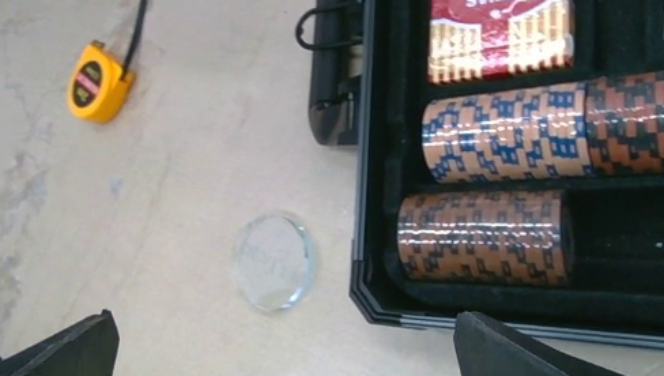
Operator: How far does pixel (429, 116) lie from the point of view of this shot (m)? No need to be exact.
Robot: 0.27
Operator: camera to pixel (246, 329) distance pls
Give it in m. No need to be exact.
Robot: 0.36
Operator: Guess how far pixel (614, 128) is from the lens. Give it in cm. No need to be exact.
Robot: 23
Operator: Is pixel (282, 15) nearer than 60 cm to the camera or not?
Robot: yep
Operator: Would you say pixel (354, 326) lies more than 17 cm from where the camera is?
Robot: yep
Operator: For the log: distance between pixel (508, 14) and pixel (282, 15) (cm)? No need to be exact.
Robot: 17
